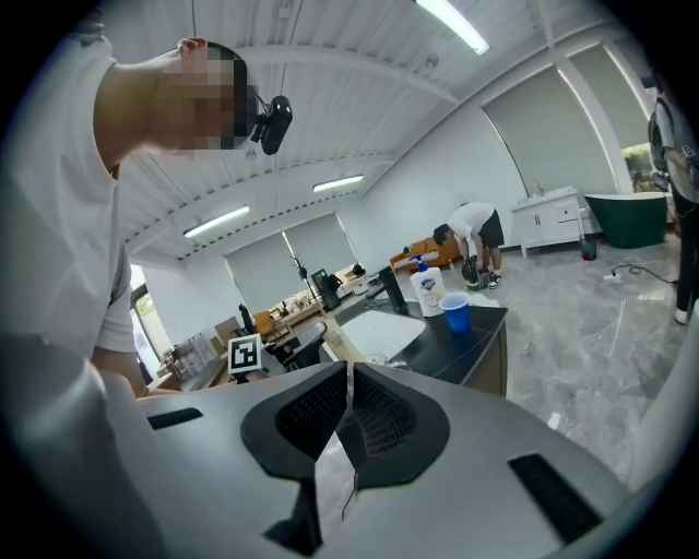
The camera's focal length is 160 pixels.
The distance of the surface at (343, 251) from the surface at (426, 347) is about 4.7 m.
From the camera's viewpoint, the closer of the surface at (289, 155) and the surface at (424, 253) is the surface at (289, 155).
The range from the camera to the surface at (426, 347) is 0.4 m.
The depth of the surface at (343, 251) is 5.0 m.
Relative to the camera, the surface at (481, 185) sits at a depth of 2.2 m.
